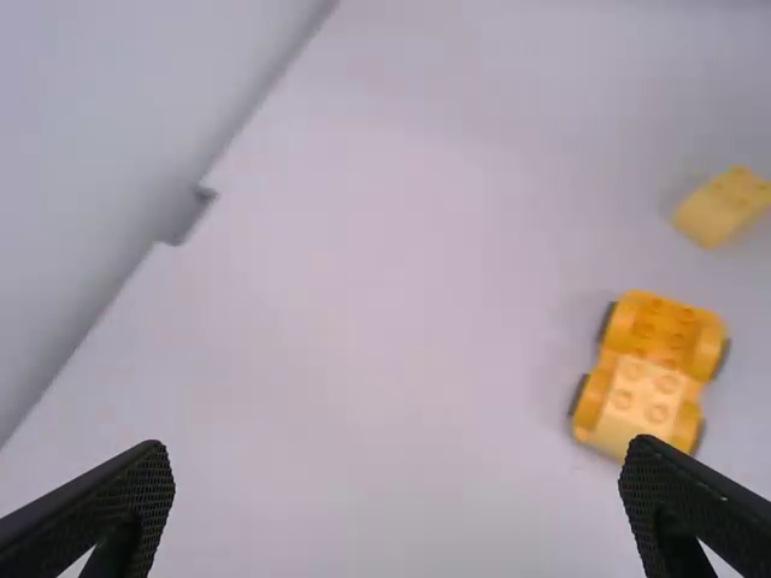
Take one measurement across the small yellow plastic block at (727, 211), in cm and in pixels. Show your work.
True span ≈ 3.4 cm
Edge pixels: (707, 183), (741, 229)
Span in pixels = √((741 − 707)² + (229 − 183)²) = 57 px
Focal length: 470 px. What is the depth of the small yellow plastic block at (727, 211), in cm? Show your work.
Depth = focal length × true span / span in pixels = 470 × 3.4 / 57 = 28.0 cm
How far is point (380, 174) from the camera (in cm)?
39.9
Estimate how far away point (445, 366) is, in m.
0.308
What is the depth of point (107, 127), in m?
0.394
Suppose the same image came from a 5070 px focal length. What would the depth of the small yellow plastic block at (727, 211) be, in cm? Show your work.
Depth = focal length × true span / span in pixels = 5070 × 3.4 / 57 = 302.4 cm
